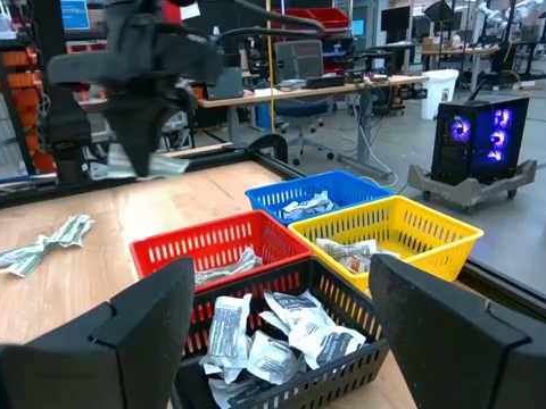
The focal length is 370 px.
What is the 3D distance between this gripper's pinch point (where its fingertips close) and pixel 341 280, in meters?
0.201

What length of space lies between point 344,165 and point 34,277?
3050mm

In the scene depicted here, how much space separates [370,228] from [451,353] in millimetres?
367

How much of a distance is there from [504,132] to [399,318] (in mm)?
2738

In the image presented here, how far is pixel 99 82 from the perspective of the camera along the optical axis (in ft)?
0.905

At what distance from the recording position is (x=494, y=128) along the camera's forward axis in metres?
2.338

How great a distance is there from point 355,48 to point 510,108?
261.2 centimetres

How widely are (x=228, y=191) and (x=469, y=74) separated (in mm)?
5463

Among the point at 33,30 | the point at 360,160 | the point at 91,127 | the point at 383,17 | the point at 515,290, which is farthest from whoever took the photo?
the point at 383,17

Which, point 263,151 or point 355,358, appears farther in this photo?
point 263,151

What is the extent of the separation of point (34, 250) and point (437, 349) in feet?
1.658

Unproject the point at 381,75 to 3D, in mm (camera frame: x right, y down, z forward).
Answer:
(841, -1007, 2958)

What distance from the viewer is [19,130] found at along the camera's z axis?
234.1 cm

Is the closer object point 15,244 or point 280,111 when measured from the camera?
point 15,244

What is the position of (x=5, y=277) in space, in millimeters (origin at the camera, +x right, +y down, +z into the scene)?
(-319, 87, 413)

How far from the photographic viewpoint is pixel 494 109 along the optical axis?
228.3 cm

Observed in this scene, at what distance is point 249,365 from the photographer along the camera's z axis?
25.5 cm

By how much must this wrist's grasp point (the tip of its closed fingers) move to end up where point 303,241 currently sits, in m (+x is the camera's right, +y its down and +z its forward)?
(0.026, 0.015, 0.240)

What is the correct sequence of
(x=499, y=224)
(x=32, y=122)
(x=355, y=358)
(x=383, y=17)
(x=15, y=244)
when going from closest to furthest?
1. (x=355, y=358)
2. (x=15, y=244)
3. (x=499, y=224)
4. (x=32, y=122)
5. (x=383, y=17)

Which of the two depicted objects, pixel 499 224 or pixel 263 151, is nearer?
pixel 263 151

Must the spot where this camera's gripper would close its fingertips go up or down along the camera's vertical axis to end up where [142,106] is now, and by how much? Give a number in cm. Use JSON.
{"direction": "up", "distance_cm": 11.1}

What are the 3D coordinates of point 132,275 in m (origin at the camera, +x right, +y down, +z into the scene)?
(-0.161, 0.081, 0.410)

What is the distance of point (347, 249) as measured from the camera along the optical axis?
0.390 m

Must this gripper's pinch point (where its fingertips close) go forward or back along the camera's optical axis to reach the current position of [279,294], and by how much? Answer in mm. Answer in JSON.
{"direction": "forward", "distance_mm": 202}

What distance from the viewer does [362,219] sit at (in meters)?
0.424

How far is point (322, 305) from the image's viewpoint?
0.319 meters

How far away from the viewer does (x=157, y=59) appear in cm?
33.3
